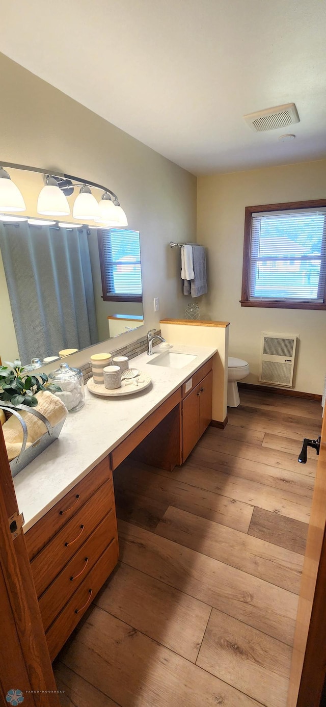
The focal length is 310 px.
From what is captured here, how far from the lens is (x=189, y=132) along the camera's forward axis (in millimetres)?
2131

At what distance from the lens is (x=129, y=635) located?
128 centimetres

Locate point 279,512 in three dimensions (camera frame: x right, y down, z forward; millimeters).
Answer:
(717, 979, 1893)

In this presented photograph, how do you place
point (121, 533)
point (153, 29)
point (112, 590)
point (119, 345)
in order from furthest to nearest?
1. point (119, 345)
2. point (121, 533)
3. point (112, 590)
4. point (153, 29)

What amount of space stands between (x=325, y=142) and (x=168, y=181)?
127cm

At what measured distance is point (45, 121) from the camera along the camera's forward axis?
4.87ft

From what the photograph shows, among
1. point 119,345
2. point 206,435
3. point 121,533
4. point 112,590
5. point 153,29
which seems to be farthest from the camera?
point 206,435

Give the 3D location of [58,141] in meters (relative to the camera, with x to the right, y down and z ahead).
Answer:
(-0.53, -1.08, 1.56)

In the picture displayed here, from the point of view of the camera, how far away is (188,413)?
7.18ft

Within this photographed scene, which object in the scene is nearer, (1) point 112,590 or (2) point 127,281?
(1) point 112,590

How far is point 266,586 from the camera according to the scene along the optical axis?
4.83 ft

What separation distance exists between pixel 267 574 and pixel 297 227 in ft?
9.77

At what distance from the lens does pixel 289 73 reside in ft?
4.91

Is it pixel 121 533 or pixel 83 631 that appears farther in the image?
pixel 121 533

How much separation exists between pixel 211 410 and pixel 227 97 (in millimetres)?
2220

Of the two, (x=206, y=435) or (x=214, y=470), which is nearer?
(x=214, y=470)

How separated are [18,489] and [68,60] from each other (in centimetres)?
177

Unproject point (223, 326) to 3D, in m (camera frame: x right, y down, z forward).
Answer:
(0.49, -0.22, 2.47)

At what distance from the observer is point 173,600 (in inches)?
55.8

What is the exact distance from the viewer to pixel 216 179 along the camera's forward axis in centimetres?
329

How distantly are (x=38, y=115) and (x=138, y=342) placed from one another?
1.49 m

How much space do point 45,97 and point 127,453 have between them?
175cm

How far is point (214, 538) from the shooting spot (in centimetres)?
173
